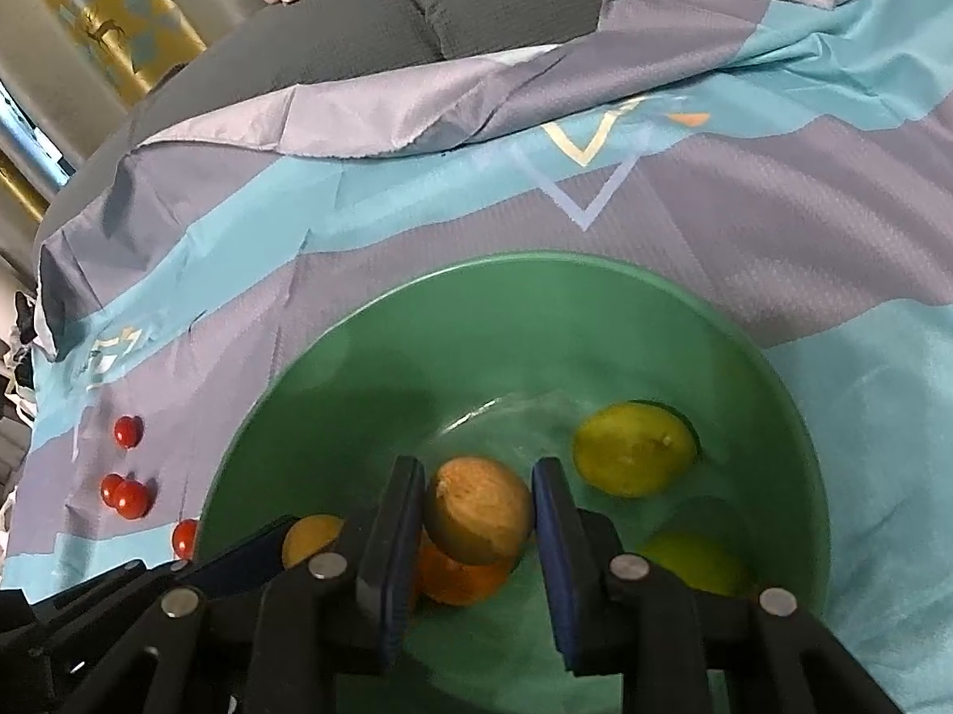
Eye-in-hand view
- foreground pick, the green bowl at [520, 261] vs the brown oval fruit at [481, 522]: The brown oval fruit.
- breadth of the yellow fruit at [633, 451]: 0.039 m.
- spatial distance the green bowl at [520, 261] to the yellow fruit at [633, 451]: 0.078 m.
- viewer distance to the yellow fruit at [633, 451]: 0.164 m.
